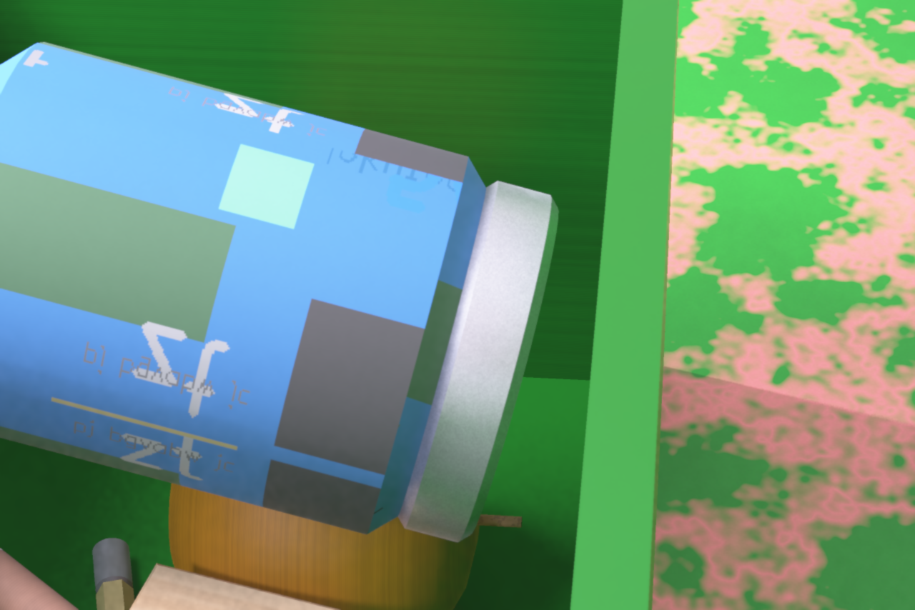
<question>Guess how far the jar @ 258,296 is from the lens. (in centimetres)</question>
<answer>37.6 cm.</answer>
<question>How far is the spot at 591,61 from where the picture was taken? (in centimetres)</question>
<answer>Looks like 50.0 cm.</answer>
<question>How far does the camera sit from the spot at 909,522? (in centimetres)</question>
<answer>The depth is 52.7 cm.</answer>
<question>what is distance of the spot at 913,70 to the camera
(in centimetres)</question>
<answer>Its depth is about 68.2 cm.</answer>
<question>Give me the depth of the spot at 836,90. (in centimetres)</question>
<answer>Roughly 67.5 cm from the viewpoint.</answer>
